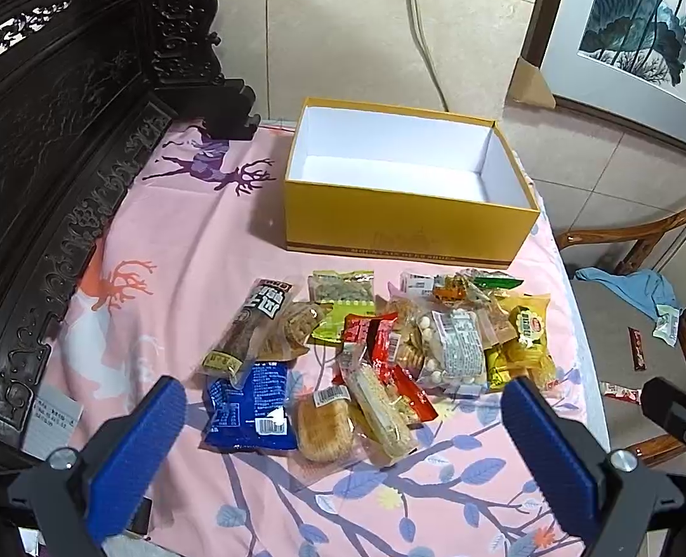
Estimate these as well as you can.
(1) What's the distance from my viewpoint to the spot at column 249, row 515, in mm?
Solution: 322 mm
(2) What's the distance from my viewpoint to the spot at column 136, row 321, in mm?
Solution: 419 mm
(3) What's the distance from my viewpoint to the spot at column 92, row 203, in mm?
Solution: 449 mm
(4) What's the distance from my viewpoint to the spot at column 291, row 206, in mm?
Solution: 465 mm
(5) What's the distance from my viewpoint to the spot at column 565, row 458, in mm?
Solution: 74 mm
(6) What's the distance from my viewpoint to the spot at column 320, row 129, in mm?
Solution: 618 mm
